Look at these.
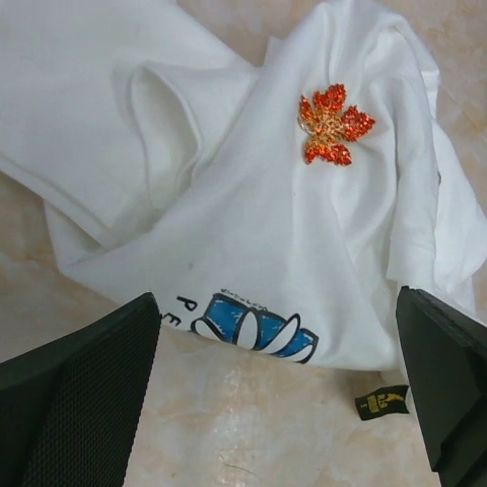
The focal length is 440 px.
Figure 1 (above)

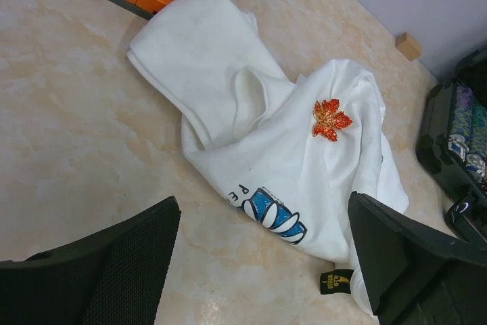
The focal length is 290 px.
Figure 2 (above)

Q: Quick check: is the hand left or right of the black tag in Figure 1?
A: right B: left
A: B: left
